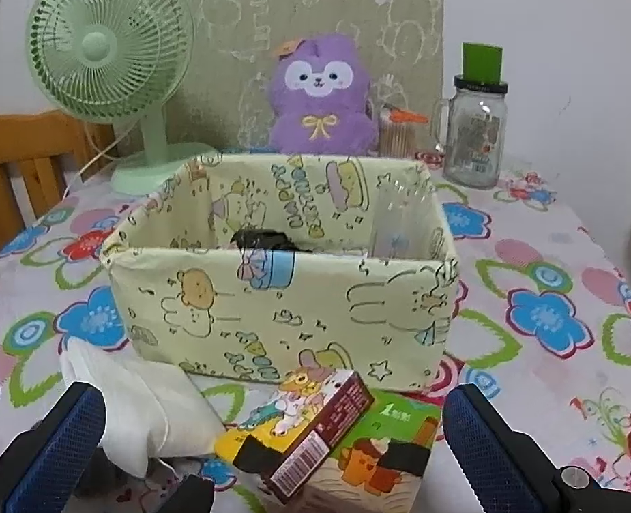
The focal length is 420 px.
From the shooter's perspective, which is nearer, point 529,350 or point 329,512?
point 329,512

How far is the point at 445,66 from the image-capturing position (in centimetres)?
57.9

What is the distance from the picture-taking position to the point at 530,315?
0.309 m

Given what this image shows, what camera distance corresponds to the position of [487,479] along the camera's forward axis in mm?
84

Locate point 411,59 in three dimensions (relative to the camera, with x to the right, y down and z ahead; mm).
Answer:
(150, -299, 579)

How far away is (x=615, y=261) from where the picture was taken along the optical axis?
707mm

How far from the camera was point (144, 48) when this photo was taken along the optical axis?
0.398 meters

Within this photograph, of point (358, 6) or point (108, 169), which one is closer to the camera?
point (358, 6)

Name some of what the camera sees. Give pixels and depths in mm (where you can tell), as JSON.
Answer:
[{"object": "glass jar", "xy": [477, 136]}, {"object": "yellow fabric box", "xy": [282, 305], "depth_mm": 217}, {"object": "green fan", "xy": [112, 54], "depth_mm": 391}, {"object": "purple plush", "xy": [322, 98], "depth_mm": 516}]

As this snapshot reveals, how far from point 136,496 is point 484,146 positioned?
512 millimetres

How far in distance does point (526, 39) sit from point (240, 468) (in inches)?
26.66

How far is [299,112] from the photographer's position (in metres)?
0.521

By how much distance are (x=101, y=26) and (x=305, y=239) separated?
329 mm

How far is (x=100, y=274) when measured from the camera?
0.367 metres

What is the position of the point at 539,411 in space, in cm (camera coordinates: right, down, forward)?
(14.6, 9.7, 23.0)

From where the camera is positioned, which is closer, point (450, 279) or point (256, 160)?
point (450, 279)

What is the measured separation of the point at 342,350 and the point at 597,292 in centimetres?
27.4

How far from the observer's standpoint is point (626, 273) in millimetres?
718
